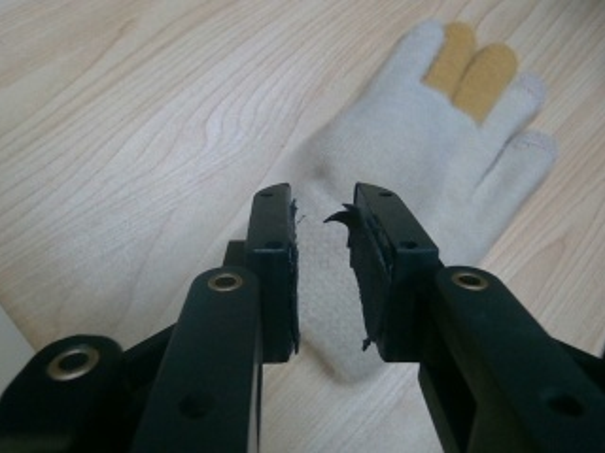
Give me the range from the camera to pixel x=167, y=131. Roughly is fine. about 192 mm
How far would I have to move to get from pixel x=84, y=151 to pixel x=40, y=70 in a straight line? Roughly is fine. about 50 mm
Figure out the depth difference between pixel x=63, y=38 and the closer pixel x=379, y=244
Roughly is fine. about 110 mm
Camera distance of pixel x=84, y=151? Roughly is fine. about 182 mm
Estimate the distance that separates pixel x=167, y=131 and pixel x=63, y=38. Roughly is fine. about 74 mm
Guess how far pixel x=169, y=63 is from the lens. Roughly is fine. about 205 mm
